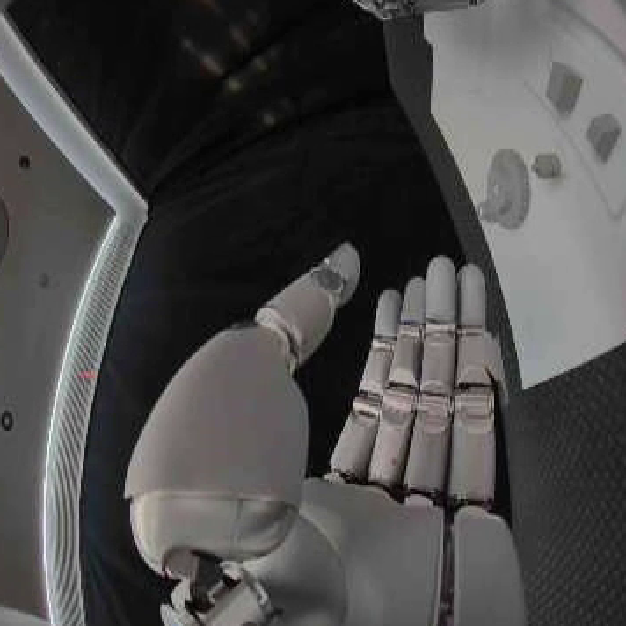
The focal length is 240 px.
Seen from the camera, of the point at x=509, y=426 and the point at x=523, y=303 the further one is the point at x=509, y=426.
The vector from the point at x=102, y=312 to the point at x=231, y=94 has a length of 126.6 cm.
In this image, the depth of the point at x=231, y=94 is roughly 97.9 cm.
The point at x=215, y=261 lies at a distance from the point at x=509, y=426 of about 113.9 cm.
